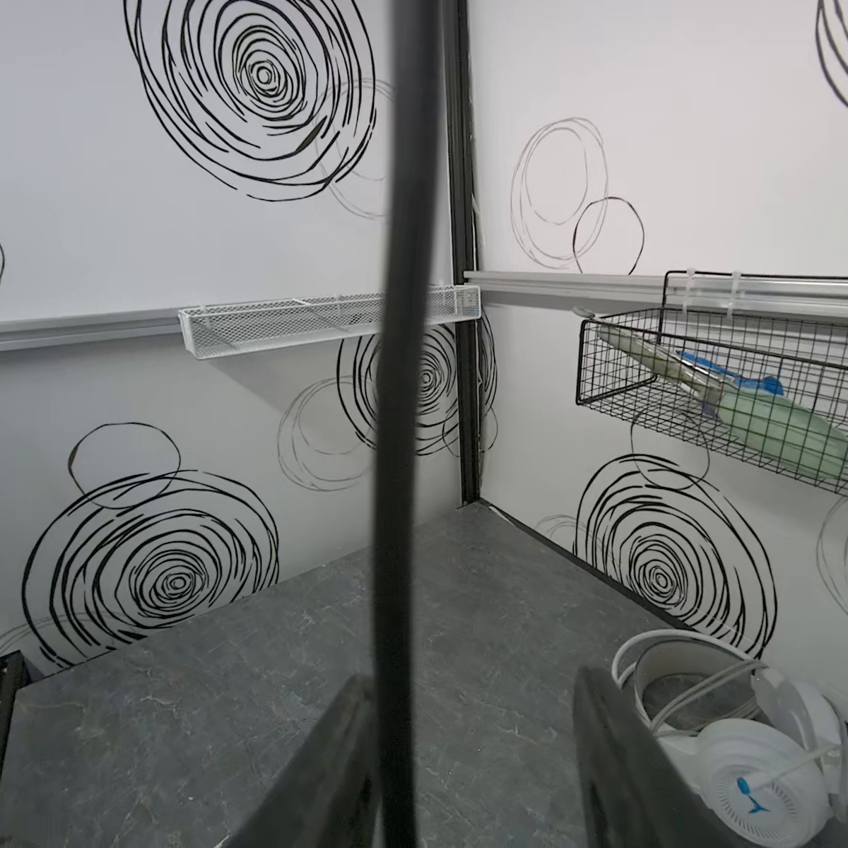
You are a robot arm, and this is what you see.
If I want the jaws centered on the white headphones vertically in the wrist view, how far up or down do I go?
317 mm down

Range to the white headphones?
around 373 mm

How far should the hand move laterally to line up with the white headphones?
236 mm to the right

